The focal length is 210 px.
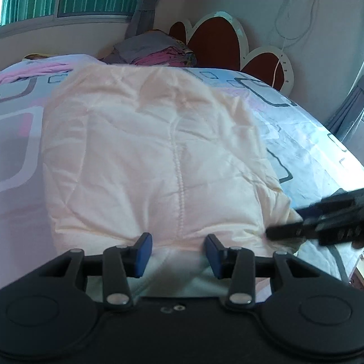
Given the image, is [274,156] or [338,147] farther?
[338,147]

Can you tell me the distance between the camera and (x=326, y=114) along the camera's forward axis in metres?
0.90

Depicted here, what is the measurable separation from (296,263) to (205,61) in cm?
170.4

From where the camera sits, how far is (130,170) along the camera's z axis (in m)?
0.16

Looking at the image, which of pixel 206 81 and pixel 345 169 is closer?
pixel 345 169

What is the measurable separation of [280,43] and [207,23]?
680 millimetres

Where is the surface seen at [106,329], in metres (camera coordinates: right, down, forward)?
(-0.021, 0.041, 0.044)

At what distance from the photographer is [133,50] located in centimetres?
135.9

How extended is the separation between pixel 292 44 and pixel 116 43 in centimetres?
151.2

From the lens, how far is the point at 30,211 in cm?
18.9

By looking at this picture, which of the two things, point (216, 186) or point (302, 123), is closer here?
point (216, 186)

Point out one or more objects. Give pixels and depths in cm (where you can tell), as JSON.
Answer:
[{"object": "large cream quilted garment", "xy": [157, 156], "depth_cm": 16.5}, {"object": "bed sheet", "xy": [3, 145]}]

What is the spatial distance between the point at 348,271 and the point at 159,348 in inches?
14.59

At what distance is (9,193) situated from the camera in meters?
0.19

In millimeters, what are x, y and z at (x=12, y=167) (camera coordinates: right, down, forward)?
(-240, -25, 223)

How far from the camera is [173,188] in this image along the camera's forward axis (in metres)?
0.16

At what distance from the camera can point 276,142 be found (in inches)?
17.51

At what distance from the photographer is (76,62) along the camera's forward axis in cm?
64.8
